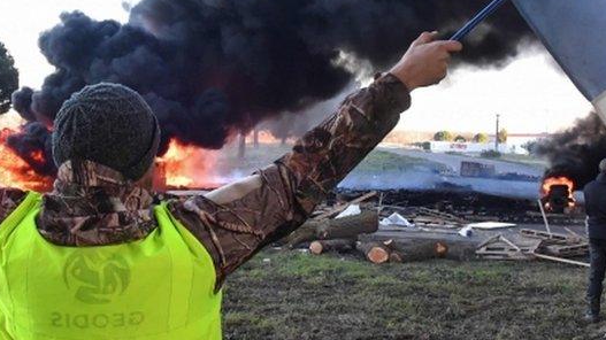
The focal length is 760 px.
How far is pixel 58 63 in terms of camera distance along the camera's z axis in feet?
69.8

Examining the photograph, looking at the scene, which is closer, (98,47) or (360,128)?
(360,128)

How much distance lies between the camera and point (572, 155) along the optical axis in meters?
23.5

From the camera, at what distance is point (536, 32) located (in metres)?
2.79

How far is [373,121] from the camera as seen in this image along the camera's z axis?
1.92m

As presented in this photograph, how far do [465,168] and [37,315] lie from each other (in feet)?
112

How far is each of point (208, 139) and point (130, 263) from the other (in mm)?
19327

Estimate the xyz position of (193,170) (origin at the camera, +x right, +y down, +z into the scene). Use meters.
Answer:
(-3.16, 0.02, 22.06)

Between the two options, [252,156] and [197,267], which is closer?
[197,267]

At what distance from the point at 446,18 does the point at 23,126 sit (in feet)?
43.2

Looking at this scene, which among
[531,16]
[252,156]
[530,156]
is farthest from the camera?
[530,156]

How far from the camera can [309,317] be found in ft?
27.2

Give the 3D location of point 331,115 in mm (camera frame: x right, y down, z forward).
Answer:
(73, -138, 1922)

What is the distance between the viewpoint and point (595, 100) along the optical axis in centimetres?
277

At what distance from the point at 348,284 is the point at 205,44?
13446mm

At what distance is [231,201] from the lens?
183cm

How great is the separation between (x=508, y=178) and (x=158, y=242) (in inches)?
1216

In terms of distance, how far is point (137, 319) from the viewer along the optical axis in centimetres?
169

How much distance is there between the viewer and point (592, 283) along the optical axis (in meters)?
8.40

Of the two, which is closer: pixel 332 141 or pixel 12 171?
pixel 332 141

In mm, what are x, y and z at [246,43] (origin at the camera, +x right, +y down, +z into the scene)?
(-1615, -3649, 21922)

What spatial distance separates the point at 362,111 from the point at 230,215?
42cm

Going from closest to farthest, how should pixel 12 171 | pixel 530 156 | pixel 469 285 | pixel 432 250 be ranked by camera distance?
pixel 469 285 < pixel 432 250 < pixel 12 171 < pixel 530 156
